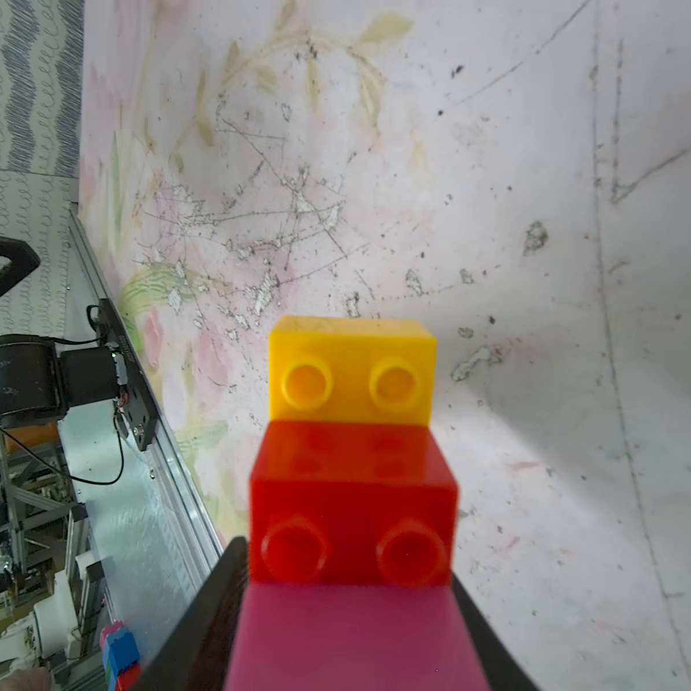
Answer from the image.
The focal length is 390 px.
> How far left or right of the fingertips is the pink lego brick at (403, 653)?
right: 11 millimetres
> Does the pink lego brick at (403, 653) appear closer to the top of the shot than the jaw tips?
no
